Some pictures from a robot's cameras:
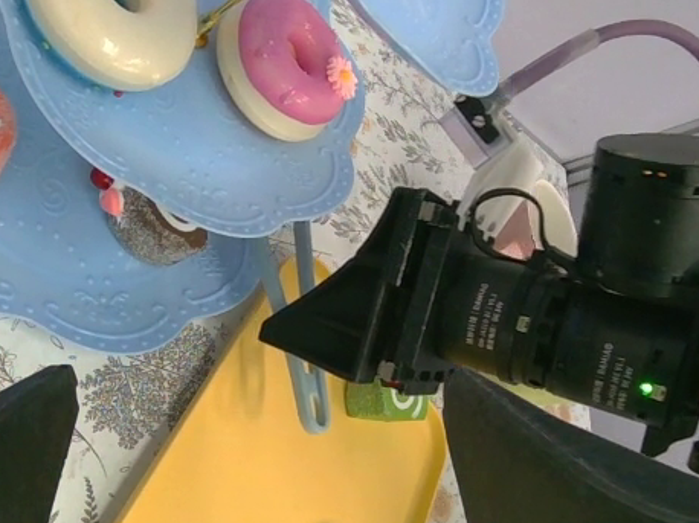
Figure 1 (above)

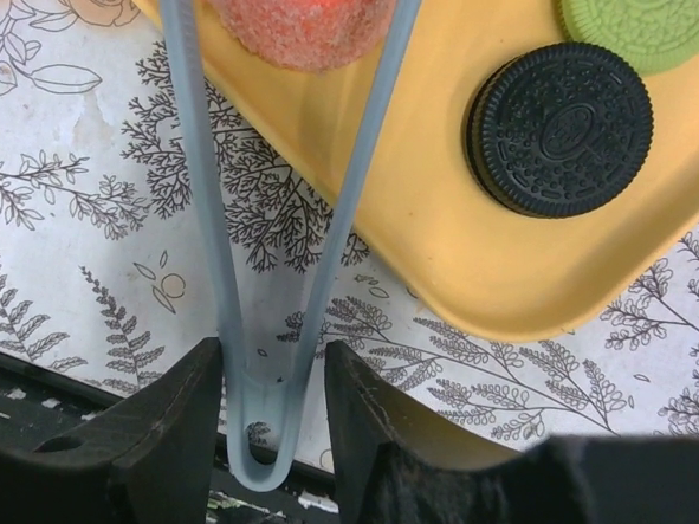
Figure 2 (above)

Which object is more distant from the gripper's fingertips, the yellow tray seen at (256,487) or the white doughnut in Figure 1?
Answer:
the yellow tray
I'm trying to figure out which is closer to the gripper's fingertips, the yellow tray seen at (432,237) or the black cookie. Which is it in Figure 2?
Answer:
the yellow tray
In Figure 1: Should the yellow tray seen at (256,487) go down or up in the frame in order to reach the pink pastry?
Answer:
up
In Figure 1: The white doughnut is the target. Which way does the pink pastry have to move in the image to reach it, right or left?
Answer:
left
